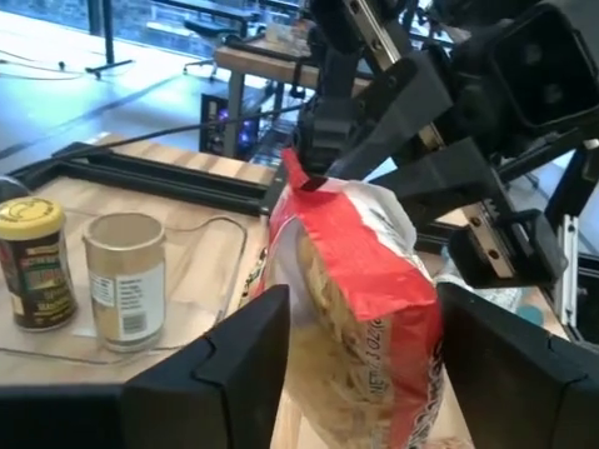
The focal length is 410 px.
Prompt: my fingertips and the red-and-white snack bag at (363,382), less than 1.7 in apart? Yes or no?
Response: yes

